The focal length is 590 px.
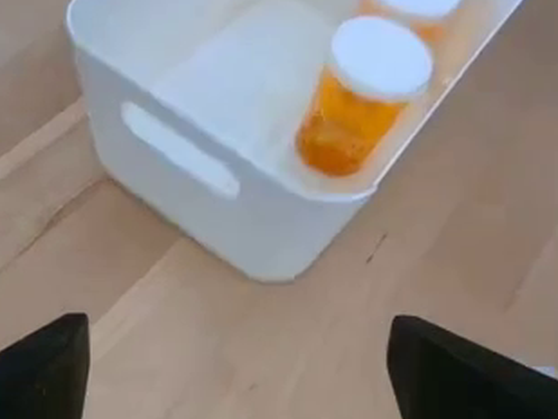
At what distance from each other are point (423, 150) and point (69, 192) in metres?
0.193

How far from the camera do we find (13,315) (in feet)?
0.749

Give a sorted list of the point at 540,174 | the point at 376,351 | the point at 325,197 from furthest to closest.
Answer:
1. the point at 540,174
2. the point at 376,351
3. the point at 325,197

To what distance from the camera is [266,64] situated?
13.65 inches

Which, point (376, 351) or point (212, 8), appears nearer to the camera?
point (376, 351)

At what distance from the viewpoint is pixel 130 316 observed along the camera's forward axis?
243mm

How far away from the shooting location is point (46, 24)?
0.327 m

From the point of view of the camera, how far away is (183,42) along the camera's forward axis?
1.050 feet

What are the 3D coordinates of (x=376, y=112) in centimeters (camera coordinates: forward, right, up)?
(26.7, 4.0, 4.1)

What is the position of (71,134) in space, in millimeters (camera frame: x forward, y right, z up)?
(288, -106, 38)

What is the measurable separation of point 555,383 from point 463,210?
0.819 ft

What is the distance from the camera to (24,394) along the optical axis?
70 millimetres

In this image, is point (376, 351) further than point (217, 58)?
No

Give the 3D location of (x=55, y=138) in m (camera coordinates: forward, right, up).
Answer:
(0.285, -0.113, 0.036)

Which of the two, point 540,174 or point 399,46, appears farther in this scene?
point 540,174

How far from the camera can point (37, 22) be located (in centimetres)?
32.6

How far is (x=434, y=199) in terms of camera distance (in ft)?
1.059

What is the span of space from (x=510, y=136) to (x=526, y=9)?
0.127 meters

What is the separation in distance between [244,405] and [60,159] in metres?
0.147

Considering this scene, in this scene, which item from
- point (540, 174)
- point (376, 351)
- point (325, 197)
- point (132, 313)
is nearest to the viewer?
point (325, 197)

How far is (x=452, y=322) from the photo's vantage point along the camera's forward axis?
0.283 metres

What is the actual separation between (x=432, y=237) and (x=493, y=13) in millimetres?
114

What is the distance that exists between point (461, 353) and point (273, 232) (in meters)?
0.144
